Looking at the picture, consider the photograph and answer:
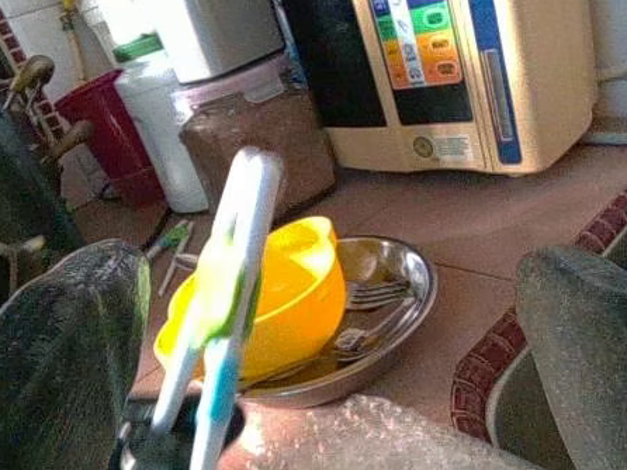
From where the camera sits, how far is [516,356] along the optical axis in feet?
1.02

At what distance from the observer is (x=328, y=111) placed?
55.0 centimetres

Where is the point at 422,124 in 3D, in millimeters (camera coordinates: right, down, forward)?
(91, -92, 471)

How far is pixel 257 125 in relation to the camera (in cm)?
51.1

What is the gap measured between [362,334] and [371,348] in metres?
0.02

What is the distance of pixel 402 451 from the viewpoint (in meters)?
0.23

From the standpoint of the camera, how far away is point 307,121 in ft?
1.76

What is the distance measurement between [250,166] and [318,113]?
43.7 cm

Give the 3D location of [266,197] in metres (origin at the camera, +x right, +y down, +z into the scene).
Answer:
(-0.011, -0.009, 0.131)

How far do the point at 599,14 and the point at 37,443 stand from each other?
21.78 inches

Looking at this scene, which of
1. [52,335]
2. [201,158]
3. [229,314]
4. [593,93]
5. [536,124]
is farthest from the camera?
[201,158]

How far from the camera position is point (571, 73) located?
1.425ft

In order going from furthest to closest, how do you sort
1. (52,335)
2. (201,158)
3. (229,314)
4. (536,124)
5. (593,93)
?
1. (201,158)
2. (593,93)
3. (536,124)
4. (229,314)
5. (52,335)

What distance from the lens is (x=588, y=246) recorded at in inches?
14.63

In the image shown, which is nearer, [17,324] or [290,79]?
[17,324]

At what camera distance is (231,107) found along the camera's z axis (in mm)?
508

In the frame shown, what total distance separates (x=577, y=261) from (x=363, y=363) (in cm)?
21.1

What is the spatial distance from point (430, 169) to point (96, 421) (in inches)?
17.54

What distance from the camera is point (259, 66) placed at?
51.1 cm

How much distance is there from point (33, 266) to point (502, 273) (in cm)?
27.7

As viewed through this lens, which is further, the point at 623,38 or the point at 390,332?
the point at 623,38

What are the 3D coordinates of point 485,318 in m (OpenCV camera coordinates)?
(0.102, 0.050, 0.333)

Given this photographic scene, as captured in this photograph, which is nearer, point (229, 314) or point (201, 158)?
point (229, 314)
